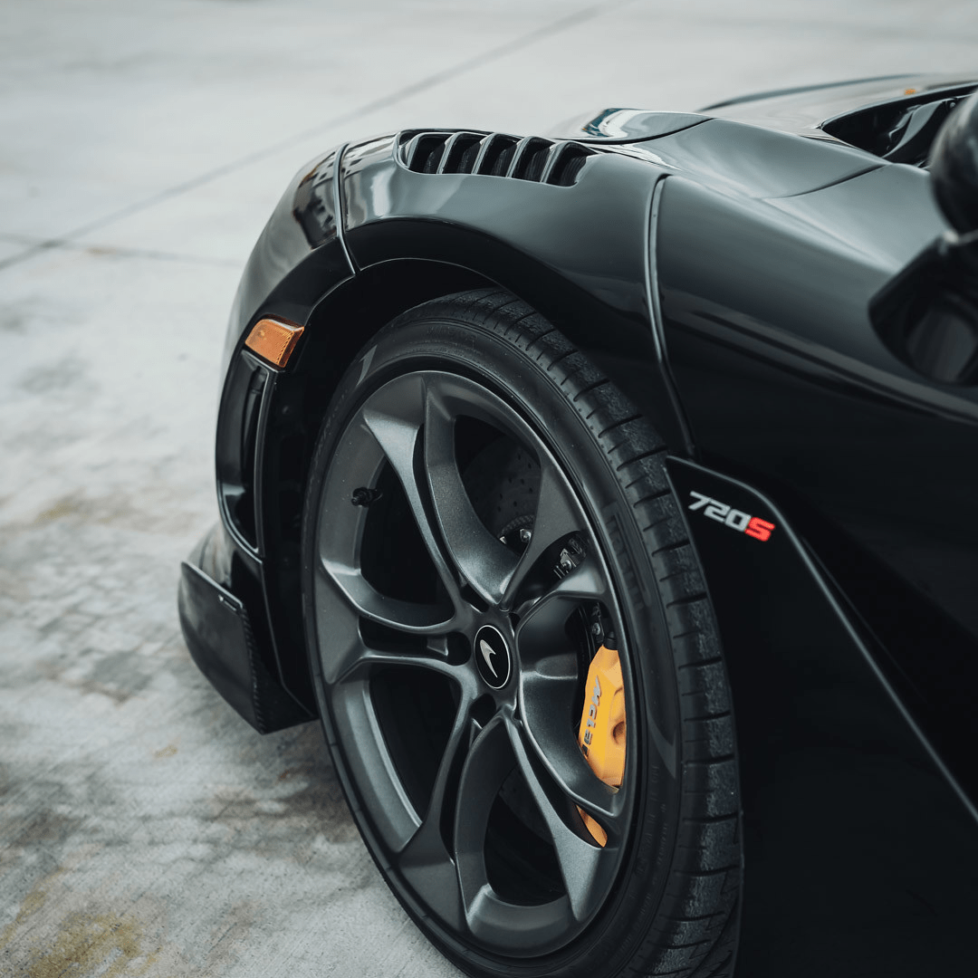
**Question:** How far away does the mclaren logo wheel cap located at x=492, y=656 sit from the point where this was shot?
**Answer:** Approximately 65.3 in.

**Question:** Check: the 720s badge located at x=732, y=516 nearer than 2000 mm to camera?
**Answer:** Yes.

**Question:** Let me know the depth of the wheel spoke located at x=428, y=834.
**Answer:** Approximately 68.6 in.

